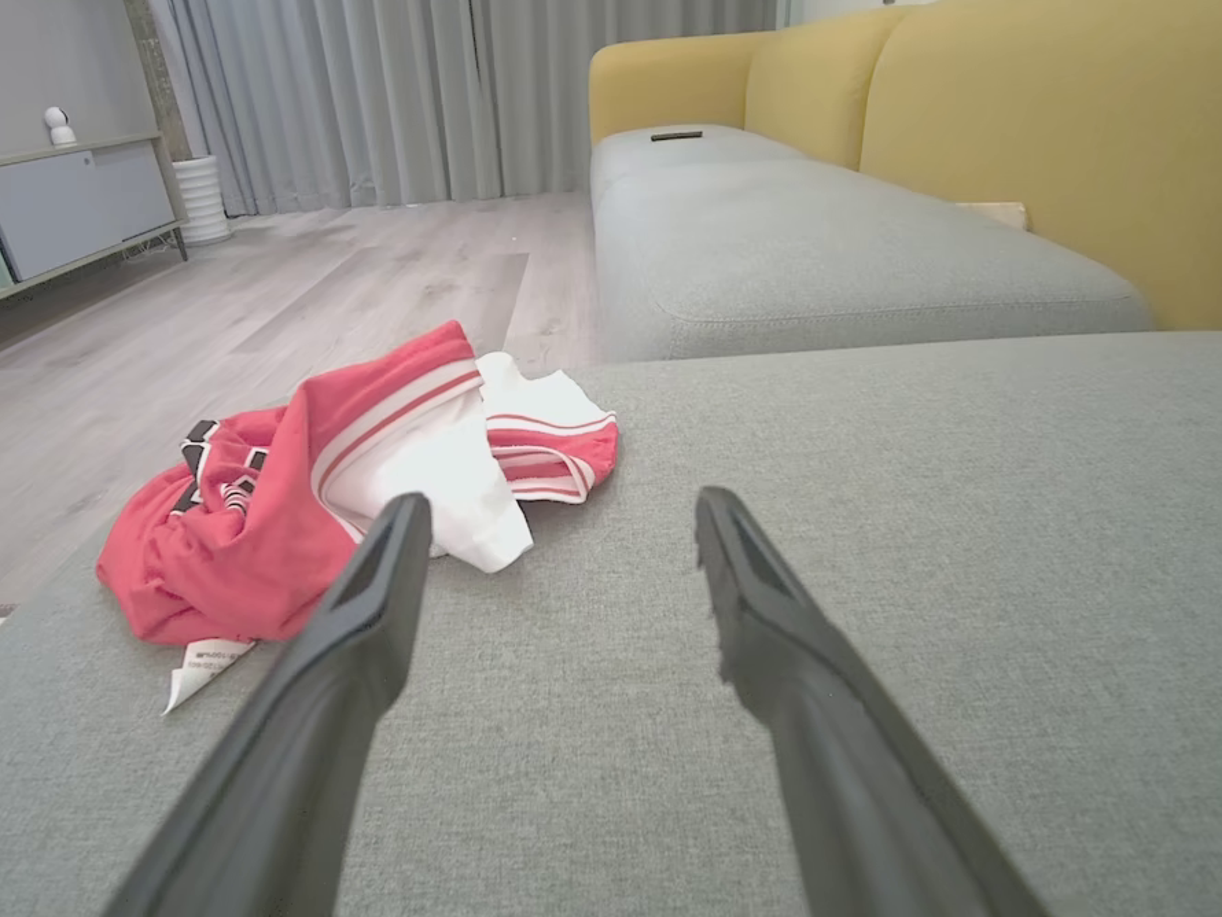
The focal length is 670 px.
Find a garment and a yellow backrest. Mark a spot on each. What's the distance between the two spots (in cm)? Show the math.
Garment: at (423, 420), depth ≈ 33.1 cm
Yellow backrest: at (1185, 95), depth ≈ 70.0 cm
Offset in the image plane ≈ 84.4 cm
Depth offset = 70.0 − 33.1 = 36.9 cm
Straight-line distance = √(offset in the image plane² + depth offset²) = √(84.4² + 36.9²) = 92.1 cm
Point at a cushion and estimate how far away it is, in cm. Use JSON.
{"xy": [764, 256], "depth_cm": 79.9}
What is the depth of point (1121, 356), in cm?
44.7
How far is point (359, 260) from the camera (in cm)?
264.7
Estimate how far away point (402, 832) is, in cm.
20.9
